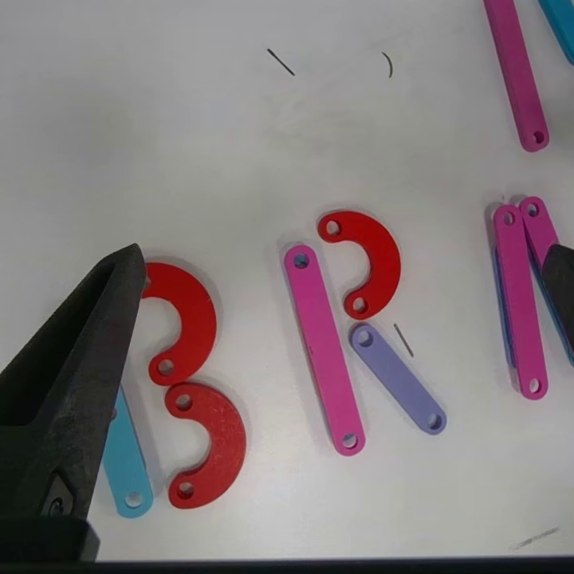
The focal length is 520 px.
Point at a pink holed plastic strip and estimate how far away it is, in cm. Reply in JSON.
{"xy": [509, 226], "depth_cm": 33.9}
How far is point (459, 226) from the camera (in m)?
0.343
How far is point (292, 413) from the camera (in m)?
0.315
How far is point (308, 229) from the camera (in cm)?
32.0
